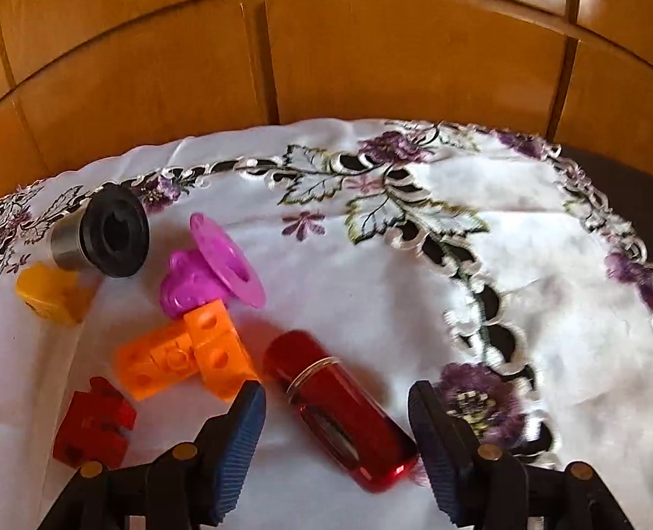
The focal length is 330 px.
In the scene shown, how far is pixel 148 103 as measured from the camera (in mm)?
344

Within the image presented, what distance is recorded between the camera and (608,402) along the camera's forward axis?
0.357 ft

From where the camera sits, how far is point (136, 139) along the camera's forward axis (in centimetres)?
37.7

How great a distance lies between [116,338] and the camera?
15.2 centimetres

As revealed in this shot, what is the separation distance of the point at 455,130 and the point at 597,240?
18.1 centimetres

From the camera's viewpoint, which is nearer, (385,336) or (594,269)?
(385,336)

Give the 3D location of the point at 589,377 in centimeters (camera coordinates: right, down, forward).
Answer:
(13.4, 5.3, 12.1)

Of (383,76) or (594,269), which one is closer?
(594,269)

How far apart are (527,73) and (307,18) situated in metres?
0.28

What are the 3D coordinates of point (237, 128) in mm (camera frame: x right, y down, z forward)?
(-113, -176, 386)

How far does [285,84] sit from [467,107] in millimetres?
227

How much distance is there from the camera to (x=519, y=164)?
26.1cm

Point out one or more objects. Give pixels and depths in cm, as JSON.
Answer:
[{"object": "red lighter-like case", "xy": [338, 408], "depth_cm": 10.5}, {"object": "orange block", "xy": [182, 355], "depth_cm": 12.8}]

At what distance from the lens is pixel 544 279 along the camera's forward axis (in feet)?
0.55

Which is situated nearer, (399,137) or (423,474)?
(423,474)

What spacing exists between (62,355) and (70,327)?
0.02 meters

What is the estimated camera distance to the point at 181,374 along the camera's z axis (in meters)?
0.13

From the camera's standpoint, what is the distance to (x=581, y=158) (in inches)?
11.45
